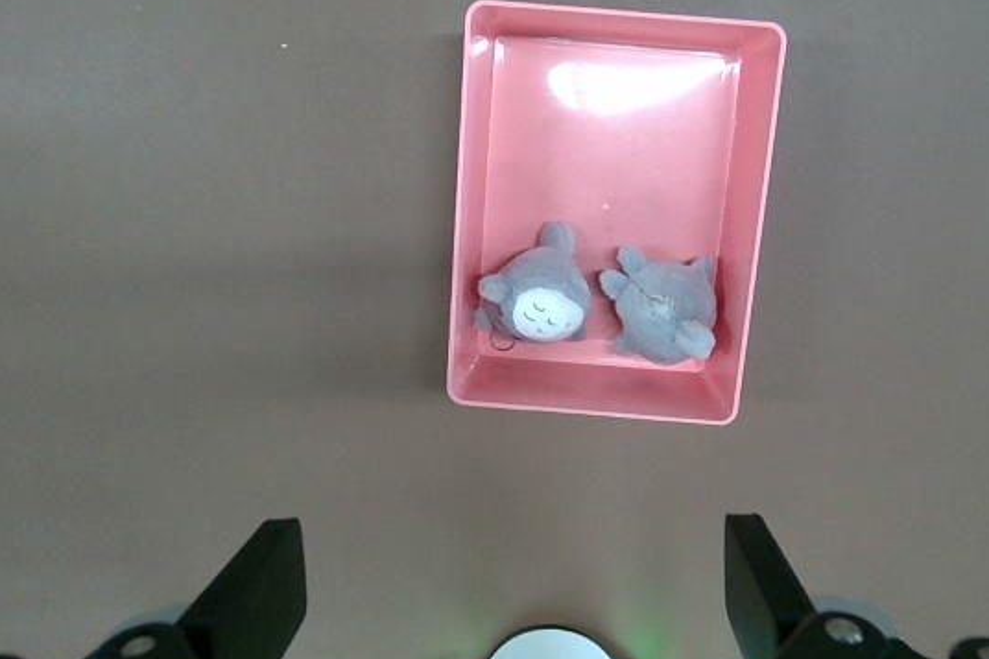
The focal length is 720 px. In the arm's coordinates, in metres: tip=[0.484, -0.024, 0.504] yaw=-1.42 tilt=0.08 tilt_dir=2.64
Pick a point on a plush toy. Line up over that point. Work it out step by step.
Plush toy: at (539, 298)
Spot straight below the gripper: (571, 235)
Gap right in the picture: about -0.025 m
Gap up in the picture: about -0.045 m
Picture right, in the arm's axes = (cos(yaw), sin(yaw)) = (cos(-1.42), sin(-1.42)) = (0.150, -0.989)
Picture up, in the arm's axes = (-sin(yaw), cos(yaw)) = (0.989, 0.150)
Move = gap right * picture right + gap up * picture up = -0.025 * (0.150, -0.989) + (-0.045) * (0.989, 0.150) = (-0.048, 0.018) m
Goal = tip + move = (0.484, -0.024) + (-0.048, 0.018) = (0.436, -0.006) m
Distance to move = sqrt((-0.048)^2 + 0.018^2) = 0.051 m
Already lined up (within 0.02 m)? 0.051 >= 0.02, so no
